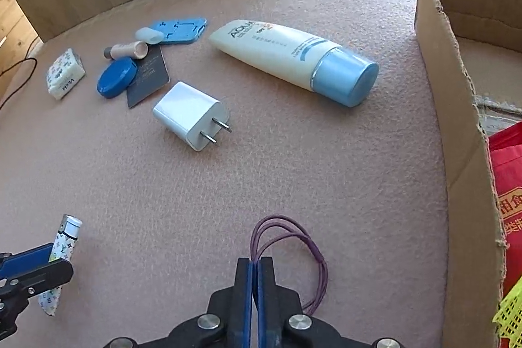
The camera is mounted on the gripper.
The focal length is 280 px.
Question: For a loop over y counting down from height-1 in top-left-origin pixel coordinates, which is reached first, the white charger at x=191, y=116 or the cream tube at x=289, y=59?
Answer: the white charger

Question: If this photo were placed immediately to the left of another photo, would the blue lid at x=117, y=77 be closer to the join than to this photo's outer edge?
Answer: no

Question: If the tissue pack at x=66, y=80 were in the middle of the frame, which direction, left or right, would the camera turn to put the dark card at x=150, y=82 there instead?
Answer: right

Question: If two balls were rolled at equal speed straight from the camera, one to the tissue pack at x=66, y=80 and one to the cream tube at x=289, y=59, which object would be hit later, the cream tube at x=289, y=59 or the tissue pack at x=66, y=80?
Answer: the tissue pack

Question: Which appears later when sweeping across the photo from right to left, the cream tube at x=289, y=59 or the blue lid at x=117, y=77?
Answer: the blue lid

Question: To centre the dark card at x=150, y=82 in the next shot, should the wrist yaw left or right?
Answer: left

